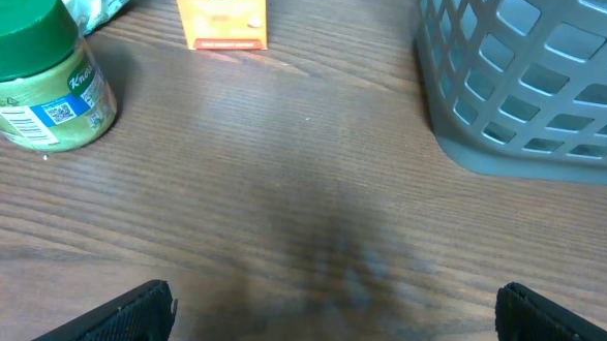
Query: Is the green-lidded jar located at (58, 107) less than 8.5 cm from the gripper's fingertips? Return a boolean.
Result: False
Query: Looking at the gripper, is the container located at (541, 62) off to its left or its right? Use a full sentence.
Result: Relative to the end effector, the container located at (541, 62) falls on the right.
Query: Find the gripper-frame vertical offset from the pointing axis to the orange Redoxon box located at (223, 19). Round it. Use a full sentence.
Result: In the gripper's own frame, the vertical correction needed to align with the orange Redoxon box located at (223, 19) is 3 in up.
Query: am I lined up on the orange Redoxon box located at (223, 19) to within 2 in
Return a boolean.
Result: False
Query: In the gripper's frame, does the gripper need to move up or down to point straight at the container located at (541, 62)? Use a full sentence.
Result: For pointing at the container located at (541, 62), the required vertical shift in the gripper's frame is up.
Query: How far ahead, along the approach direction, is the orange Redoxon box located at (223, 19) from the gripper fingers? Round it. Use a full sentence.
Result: The gripper's remaining advance to be level with the orange Redoxon box located at (223, 19) is 9 in.
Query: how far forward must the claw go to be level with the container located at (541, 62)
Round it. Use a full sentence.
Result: Moving straight along its axis, the tool tip reaches the level of the container located at (541, 62) after 4 in.
